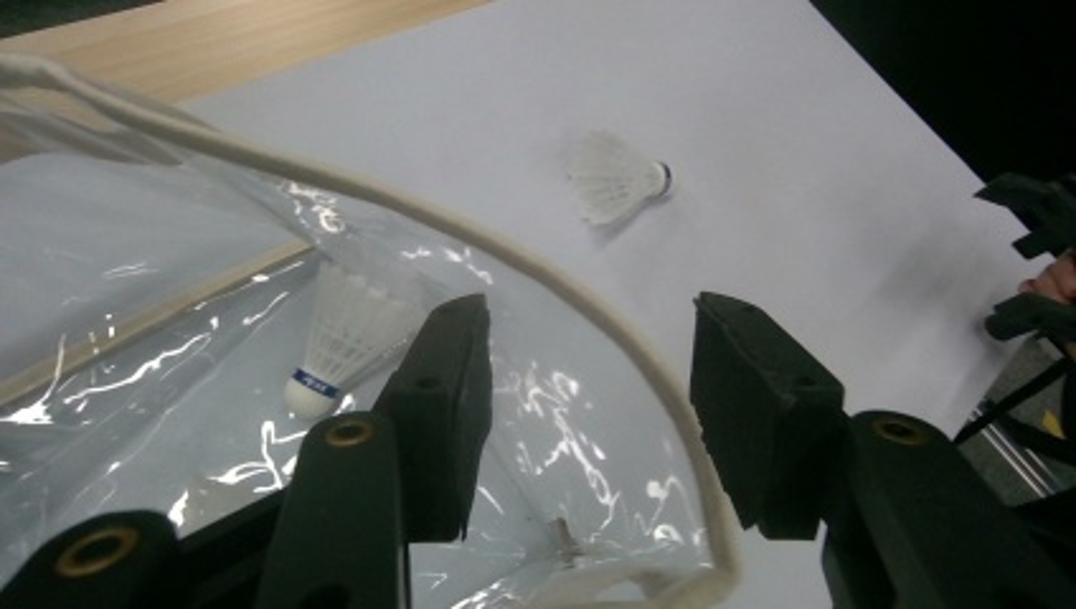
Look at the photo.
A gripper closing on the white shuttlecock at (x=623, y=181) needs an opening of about 5.9 cm.
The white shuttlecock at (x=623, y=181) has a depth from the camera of 41.3 cm.
